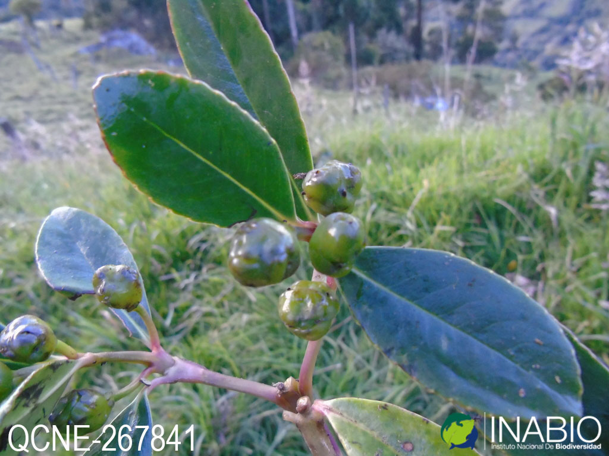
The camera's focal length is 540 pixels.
What's the biggest dimension of the cluster of green fruit at pixel [326, 250]?
1: 7.8 centimeters
2: 5.3 centimeters
3: 3.6 centimeters
3
will need to grip the glossy green leaf at pixel [464, 332], how wide is it
[centimeters]
3.3 centimeters
Set the gripper width for the green fruit at pixel [263, 253]: how wide is it? [centimeters]
1.5 centimeters
How far away from the viewer does the cluster of green fruit at pixel [326, 250] sit?
1: 19.9 centimeters
2: 11.7 centimeters
3: 6.8 centimeters
2
How long is the glossy green leaf at pixel [464, 332] at its longest point?
1: 6.6 centimeters
2: 3.9 centimeters
3: 11.3 centimeters
4: 2.3 centimeters
1
